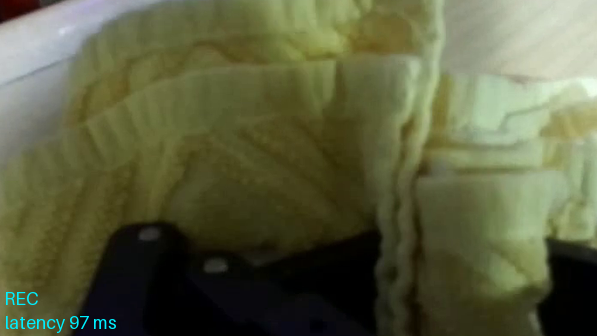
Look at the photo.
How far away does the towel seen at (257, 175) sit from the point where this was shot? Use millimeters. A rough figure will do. 134
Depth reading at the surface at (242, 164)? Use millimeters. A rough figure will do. 134
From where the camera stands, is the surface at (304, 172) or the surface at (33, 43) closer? surface at (304, 172)
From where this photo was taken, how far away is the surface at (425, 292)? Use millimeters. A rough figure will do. 124
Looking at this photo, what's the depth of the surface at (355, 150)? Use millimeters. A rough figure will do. 133
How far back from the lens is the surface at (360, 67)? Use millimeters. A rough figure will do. 130
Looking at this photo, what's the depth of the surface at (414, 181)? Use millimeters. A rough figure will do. 126
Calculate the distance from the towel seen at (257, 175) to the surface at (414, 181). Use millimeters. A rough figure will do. 33
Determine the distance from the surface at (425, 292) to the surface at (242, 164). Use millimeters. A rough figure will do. 46
